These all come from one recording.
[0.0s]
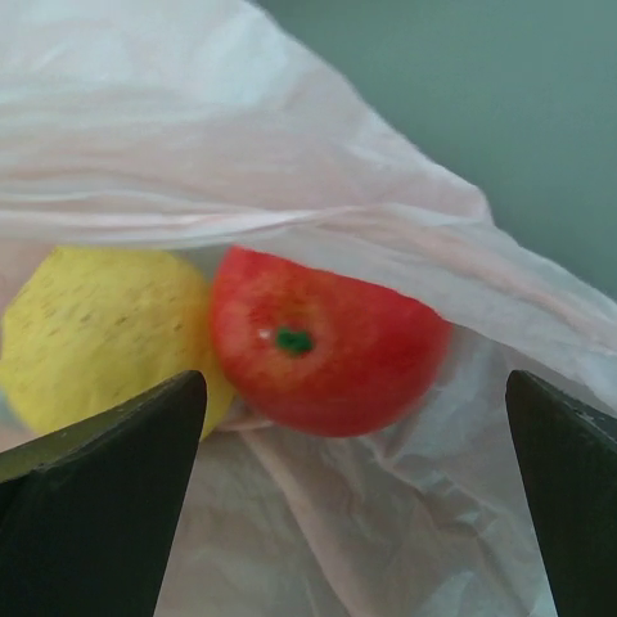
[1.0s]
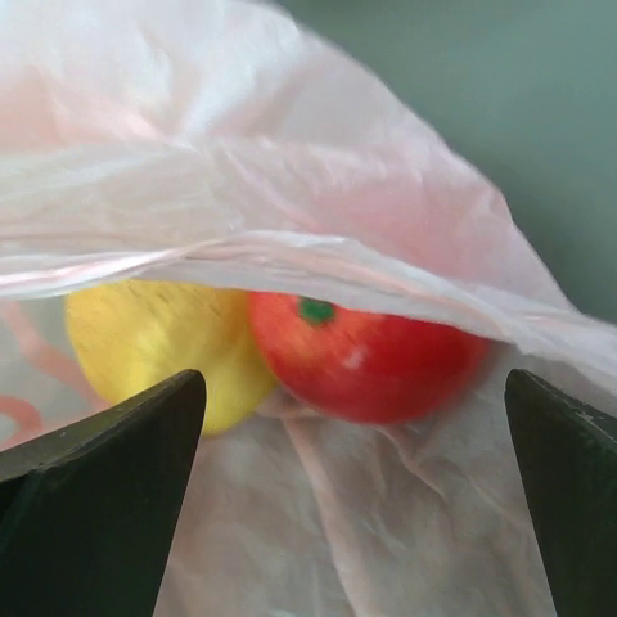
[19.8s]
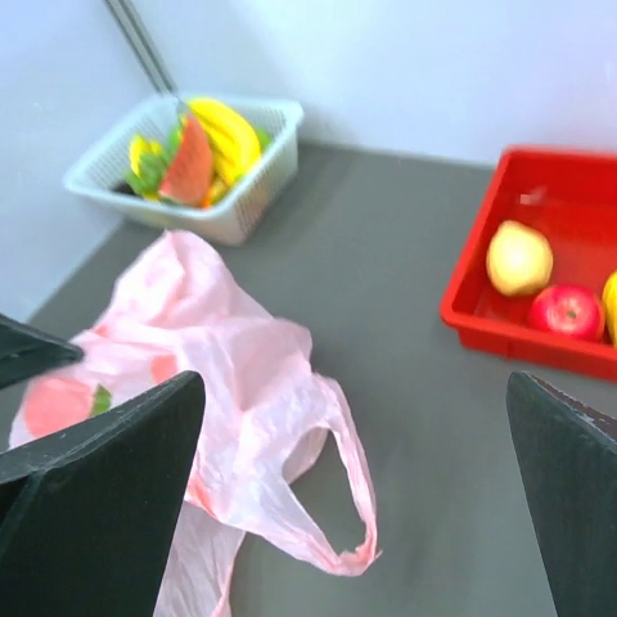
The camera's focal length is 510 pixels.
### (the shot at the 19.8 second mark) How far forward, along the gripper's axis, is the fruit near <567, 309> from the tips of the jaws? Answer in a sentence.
The fruit near <567, 309> is 245 mm ahead.

